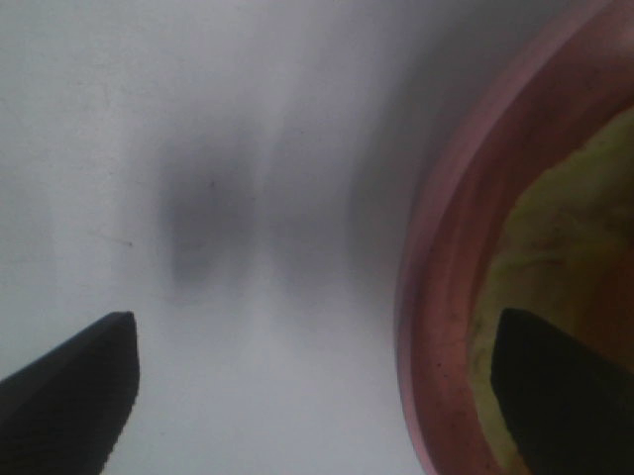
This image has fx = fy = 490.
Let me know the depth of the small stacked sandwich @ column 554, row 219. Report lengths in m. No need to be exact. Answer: Roughly 0.14 m
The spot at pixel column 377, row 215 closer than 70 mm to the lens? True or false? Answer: False
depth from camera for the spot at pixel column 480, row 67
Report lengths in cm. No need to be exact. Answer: Roughly 14 cm
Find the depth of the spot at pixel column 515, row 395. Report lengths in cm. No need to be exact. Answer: Roughly 11 cm
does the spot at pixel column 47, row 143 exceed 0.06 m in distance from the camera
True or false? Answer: True
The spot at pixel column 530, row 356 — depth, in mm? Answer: Roughly 104 mm
